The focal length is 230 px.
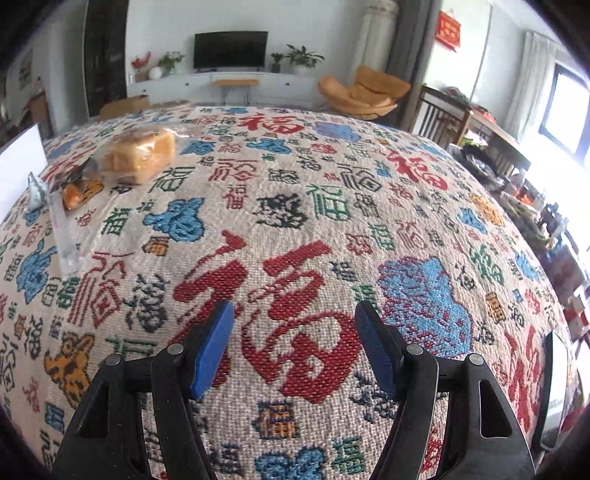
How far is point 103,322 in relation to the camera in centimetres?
10.3

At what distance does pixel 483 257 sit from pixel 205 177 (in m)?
0.328

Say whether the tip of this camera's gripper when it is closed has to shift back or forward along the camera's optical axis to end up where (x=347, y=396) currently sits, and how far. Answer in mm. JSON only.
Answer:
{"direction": "back", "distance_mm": 27}

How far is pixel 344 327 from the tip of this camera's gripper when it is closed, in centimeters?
3.5

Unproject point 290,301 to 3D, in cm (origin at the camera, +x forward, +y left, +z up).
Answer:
(14.1, 0.1, -3.6)

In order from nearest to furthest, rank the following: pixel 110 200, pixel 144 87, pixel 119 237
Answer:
pixel 119 237 → pixel 110 200 → pixel 144 87

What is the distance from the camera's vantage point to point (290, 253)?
0.551ft

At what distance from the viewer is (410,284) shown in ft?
0.528

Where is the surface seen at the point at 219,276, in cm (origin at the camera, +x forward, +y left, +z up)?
(14.4, 4.8, -2.1)

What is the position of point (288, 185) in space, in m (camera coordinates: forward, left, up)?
(0.219, 0.004, 0.057)

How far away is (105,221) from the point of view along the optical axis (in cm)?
16.1

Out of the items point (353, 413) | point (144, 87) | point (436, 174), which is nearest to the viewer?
point (353, 413)

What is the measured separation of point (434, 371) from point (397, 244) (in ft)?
0.486

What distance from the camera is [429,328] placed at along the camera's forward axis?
0.443ft

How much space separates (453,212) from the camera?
252 millimetres

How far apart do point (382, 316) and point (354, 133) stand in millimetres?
366

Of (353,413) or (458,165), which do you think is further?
(458,165)

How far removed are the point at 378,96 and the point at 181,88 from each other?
6.974 ft

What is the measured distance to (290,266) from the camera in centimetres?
15.9

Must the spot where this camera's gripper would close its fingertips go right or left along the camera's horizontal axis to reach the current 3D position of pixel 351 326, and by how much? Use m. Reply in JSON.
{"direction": "right", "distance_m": 0.036}

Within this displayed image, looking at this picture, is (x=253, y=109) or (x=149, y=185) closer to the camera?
(x=149, y=185)

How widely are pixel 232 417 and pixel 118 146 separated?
0.261 meters

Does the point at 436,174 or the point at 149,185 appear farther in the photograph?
the point at 436,174

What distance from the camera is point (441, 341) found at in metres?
0.128

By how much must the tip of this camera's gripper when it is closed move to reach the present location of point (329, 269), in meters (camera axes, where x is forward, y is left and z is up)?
(0.033, -0.026, 0.019)

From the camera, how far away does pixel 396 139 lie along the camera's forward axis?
16.60 inches

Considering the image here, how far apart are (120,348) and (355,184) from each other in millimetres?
269
